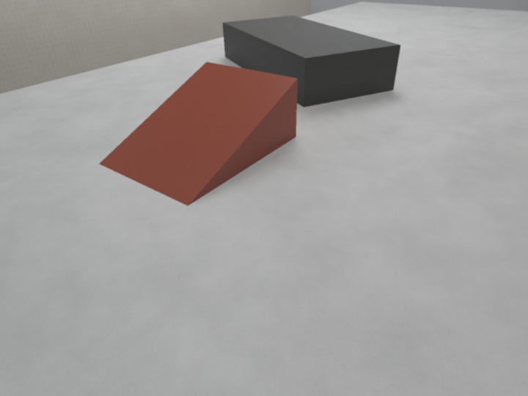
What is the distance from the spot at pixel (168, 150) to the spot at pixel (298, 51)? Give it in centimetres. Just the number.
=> 20
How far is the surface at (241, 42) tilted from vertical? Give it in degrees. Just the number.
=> 0
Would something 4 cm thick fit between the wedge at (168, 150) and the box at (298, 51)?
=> yes
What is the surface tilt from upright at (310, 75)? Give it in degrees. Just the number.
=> 0
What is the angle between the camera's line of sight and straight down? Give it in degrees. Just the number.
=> 56
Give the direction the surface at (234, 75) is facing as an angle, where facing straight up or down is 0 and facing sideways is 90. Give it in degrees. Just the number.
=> 22
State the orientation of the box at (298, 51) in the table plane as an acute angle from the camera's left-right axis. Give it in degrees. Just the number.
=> 66
